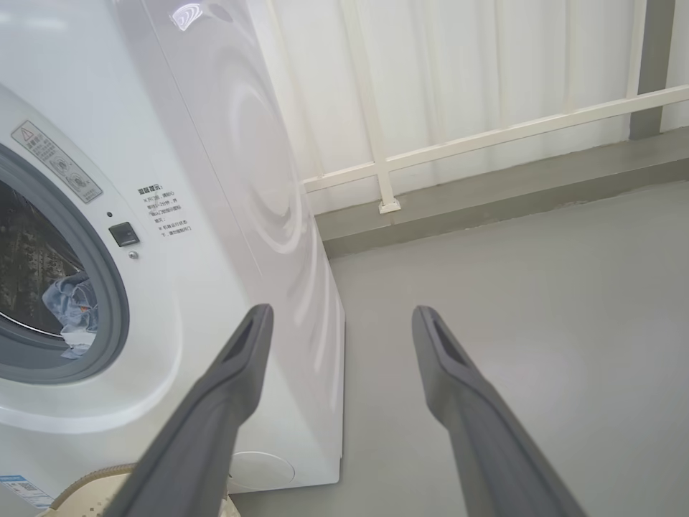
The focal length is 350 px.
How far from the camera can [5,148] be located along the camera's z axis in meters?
0.301

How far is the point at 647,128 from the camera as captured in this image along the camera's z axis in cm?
128.9

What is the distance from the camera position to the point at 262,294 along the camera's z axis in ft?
1.277

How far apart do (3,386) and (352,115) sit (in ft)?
3.772

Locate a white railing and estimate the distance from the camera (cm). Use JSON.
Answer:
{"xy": [519, 129], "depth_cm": 120.5}

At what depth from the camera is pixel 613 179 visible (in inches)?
43.29

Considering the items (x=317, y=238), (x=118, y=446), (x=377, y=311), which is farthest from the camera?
(x=377, y=311)

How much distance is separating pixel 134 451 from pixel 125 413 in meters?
0.073

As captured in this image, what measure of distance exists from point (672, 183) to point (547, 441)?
40.86 inches

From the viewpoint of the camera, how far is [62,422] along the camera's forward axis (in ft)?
1.524

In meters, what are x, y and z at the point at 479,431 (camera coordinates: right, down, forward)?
(0.027, 0.035, 0.069)

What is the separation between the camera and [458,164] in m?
1.350

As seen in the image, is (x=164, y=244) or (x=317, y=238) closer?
(x=164, y=244)

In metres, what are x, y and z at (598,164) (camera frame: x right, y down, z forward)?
(0.822, -0.303, 1.183)

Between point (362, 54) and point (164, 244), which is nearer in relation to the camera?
point (164, 244)

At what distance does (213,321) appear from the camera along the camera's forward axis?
14.24 inches

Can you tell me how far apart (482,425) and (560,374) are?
67.3 cm

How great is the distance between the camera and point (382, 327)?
0.851 m

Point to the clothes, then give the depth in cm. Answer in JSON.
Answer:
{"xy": [73, 309], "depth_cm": 46.1}
